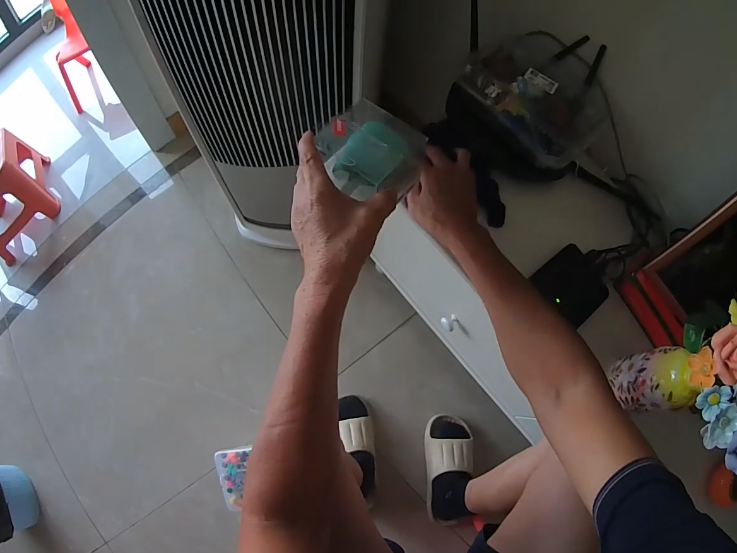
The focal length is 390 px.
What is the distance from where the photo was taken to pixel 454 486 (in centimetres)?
72.2

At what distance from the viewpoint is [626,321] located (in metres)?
0.489

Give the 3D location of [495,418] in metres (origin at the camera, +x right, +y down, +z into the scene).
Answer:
(0.284, 0.326, 0.810)

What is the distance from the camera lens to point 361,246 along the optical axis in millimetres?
345

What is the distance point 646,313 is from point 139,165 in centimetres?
131.3

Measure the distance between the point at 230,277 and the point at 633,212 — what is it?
34.91 inches

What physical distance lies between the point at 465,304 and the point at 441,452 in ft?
1.125

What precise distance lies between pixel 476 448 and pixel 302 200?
69.8 centimetres

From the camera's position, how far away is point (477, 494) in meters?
0.589

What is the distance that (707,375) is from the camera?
0.245m

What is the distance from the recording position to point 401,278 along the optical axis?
0.793 metres

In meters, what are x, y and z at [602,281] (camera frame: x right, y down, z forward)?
(0.350, 0.010, 0.507)

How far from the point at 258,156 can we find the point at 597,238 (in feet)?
1.809

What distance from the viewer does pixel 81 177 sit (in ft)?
6.399

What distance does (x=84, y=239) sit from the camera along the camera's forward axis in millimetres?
945

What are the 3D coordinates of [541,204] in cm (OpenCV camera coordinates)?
(26.0, -10.8, 53.8)

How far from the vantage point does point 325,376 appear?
335mm

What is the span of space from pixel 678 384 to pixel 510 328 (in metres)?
0.227
